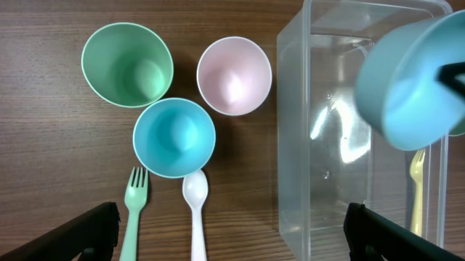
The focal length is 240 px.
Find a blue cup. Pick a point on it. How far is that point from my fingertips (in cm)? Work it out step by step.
Where the fingertips would meet: at (230, 214), depth ≈ 9.5 cm
Blue cup: at (175, 135), depth ≈ 30.0 cm
Ahead = object depth − fingertip depth = 30.0 − 9.5 = 20.5 cm
Right of the fingertips ≈ -7.2 cm
Down from the fingertips ≈ -2.8 cm
Straight-line distance = √(ahead² + right² + down²) = √(20.5² + (-7.2)² + (-2.8)²) = 21.9 cm
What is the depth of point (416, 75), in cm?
24.2
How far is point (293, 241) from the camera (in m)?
0.285
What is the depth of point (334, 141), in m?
0.355
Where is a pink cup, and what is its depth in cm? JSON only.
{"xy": [235, 76], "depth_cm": 31.1}
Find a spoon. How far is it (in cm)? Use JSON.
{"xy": [194, 183], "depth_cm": 30.7}
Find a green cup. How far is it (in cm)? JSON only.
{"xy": [126, 60], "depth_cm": 27.1}
